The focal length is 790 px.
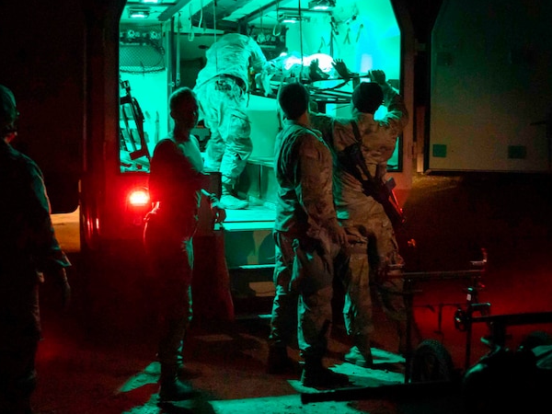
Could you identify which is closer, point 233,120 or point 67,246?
point 233,120

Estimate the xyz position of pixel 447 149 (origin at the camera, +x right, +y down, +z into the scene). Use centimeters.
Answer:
(143, -48, 647)

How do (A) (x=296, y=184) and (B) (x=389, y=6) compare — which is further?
(B) (x=389, y=6)

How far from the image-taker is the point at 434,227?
1345 centimetres

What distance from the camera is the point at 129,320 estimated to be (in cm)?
647

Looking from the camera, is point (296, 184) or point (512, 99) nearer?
point (296, 184)

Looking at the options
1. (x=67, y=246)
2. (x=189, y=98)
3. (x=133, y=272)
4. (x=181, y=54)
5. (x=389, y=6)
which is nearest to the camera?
(x=189, y=98)

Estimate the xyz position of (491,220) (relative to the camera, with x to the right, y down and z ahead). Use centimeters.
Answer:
(401, 25, 1442)

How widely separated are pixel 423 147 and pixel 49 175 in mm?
3010

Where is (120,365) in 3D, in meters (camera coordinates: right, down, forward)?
(-1.13, 1.15, 5.79)

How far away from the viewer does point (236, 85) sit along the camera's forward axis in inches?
300

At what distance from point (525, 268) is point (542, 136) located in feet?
13.6

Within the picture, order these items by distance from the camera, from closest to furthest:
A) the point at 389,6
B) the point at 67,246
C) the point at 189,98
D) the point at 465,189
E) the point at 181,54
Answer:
1. the point at 189,98
2. the point at 389,6
3. the point at 181,54
4. the point at 67,246
5. the point at 465,189

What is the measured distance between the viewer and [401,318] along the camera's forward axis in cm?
573

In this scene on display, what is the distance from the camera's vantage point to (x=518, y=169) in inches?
247

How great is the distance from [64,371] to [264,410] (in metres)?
1.72

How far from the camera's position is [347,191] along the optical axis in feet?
18.9

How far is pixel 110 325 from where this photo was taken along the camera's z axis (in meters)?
6.50

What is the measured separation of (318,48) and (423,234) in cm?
462

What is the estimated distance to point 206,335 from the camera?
21.9ft

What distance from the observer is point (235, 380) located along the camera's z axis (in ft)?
17.5

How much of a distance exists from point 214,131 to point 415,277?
12.6 ft

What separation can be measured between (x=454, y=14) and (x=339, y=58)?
2047 mm
